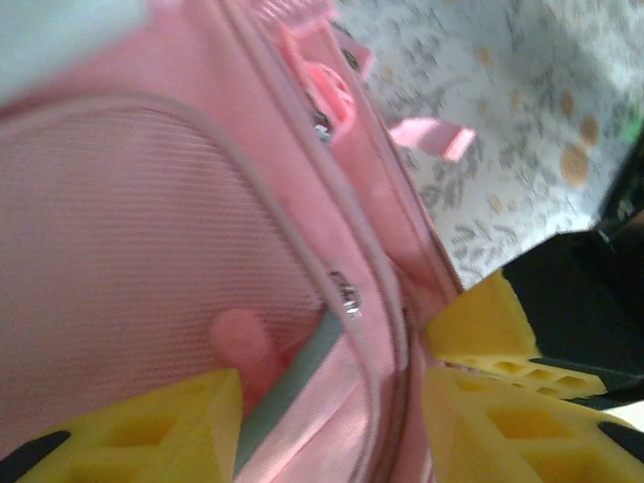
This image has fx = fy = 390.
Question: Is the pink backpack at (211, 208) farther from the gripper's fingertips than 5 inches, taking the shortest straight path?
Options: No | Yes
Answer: No

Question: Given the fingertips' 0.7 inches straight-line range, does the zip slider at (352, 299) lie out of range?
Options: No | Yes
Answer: Yes

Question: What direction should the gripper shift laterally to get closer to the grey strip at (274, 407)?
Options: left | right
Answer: left

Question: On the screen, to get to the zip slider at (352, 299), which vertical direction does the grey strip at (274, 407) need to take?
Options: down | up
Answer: up

